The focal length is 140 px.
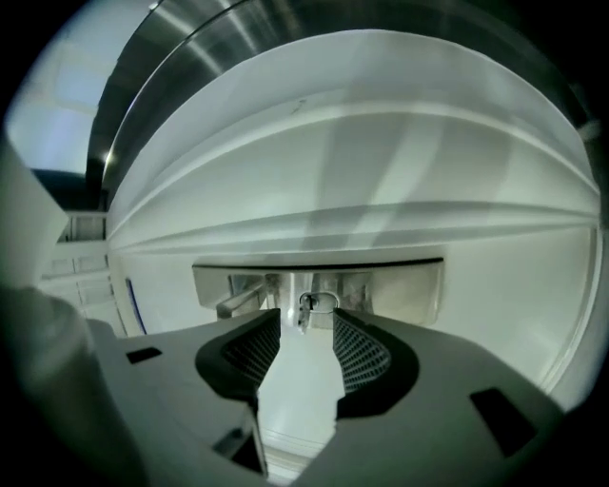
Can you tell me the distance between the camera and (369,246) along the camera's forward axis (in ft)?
0.380

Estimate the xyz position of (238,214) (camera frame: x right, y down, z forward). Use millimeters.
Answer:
(-67, -28, 137)

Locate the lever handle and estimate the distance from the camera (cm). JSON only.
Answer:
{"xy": [242, 301], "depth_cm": 12.5}

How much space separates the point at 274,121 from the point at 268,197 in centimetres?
7.2

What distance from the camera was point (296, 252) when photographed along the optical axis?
0.445 ft

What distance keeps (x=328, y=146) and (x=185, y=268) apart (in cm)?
29.6

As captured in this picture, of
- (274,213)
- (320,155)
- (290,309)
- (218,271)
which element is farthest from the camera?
(218,271)

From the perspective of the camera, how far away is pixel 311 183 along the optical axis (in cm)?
11.1

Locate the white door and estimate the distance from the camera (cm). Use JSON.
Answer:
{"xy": [382, 142], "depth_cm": 8.9}

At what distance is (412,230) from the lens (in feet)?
0.339

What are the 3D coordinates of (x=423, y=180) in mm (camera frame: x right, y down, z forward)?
(93, -48, 88)

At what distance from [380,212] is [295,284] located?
0.108 metres

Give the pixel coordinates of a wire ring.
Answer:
(328,312)

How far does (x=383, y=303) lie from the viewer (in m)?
0.130

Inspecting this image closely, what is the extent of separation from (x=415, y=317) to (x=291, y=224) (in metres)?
0.164

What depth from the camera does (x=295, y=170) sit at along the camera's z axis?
0.112 m

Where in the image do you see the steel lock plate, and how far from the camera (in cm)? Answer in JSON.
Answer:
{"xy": [399, 285], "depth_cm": 12.4}

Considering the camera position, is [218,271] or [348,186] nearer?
[348,186]

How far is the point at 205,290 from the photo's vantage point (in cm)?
20.2

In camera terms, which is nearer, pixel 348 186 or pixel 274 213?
pixel 348 186

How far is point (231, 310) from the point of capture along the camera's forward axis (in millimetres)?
114
